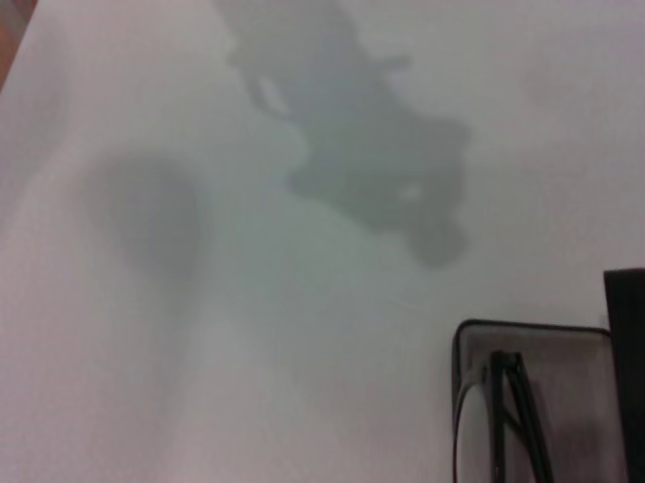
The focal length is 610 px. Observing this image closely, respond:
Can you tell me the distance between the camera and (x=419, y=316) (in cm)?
29.1

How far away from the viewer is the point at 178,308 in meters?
0.293

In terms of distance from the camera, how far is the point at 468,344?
0.899 ft

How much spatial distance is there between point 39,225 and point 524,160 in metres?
0.253

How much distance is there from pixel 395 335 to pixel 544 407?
0.231 feet

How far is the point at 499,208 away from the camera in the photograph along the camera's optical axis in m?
0.315

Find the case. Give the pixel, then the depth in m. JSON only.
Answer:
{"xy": [474, 337], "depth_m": 0.275}

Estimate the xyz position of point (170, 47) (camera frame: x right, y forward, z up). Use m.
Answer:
(-0.093, 0.361, 0.115)

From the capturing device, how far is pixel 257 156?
32.9 cm

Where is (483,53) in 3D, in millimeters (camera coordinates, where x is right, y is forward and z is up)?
(90, 359, 111)

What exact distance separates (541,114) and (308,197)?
13.9 cm

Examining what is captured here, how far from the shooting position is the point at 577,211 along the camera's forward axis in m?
0.314

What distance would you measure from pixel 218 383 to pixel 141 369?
36 millimetres

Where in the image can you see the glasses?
(509, 404)

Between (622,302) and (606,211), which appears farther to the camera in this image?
(606,211)

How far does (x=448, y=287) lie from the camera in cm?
29.7

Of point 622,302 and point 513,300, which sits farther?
point 513,300

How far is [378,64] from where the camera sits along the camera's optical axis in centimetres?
35.5

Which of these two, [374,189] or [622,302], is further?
[374,189]
